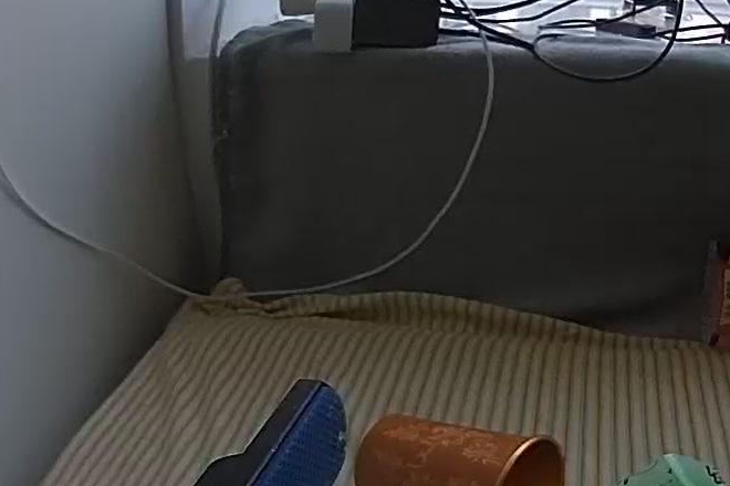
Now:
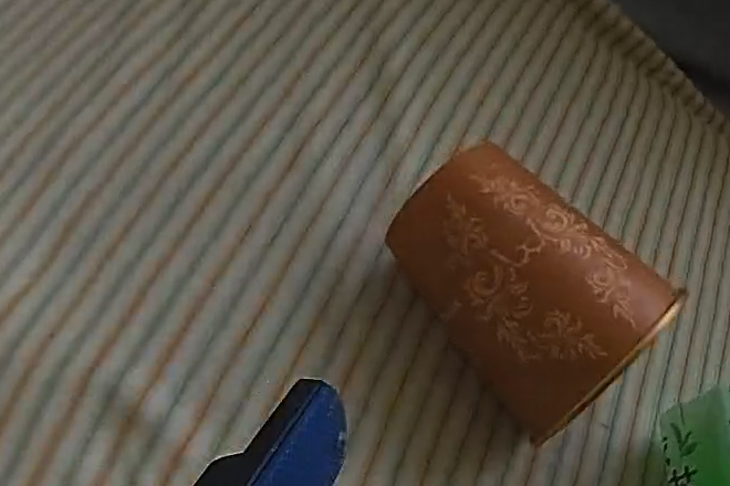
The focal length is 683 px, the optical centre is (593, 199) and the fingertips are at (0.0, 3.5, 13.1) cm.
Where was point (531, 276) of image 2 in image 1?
[431, 467]
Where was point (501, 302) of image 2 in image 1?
out of view
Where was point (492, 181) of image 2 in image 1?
[396, 430]
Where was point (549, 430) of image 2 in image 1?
out of view
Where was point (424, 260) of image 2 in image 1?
out of view
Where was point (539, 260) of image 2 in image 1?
[432, 457]
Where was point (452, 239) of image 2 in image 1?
[386, 473]
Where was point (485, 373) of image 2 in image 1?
out of view
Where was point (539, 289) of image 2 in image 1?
[437, 472]
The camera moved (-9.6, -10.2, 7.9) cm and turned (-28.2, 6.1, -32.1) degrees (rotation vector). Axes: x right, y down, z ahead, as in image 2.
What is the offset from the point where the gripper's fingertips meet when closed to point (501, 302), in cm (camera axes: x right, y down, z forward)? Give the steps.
Same point in image 1: out of view, so can't triangulate
Estimated depth ≈ 19.9 cm
Right of the camera = (x - centre x) * depth / focal length = (501 - 593) * 19.9 / 683 = -2.7 cm
Down from the camera = (y - centre y) * depth / focal length = (302 - 199) * 19.9 / 683 = 3.0 cm
From the fingertips = (right, down, depth) - fingertips = (-2.7, 3.0, 19.9) - (0.0, 3.5, 13.1) = (-2.7, -0.5, 6.8) cm
If I closed now, would that point be between the fingertips? no
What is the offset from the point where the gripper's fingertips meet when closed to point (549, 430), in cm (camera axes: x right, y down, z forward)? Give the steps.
Same point in image 1: out of view, so can't triangulate
Estimated depth ≈ 19.9 cm
Right of the camera ≈ -1.3 cm
Down from the camera ≈ 7.0 cm
From the fingertips = (right, down, depth) - fingertips = (-1.3, 7.0, 19.9) - (0.0, 3.5, 13.1) = (-1.3, 3.5, 6.8) cm
If I closed now, would that point be between the fingertips? no
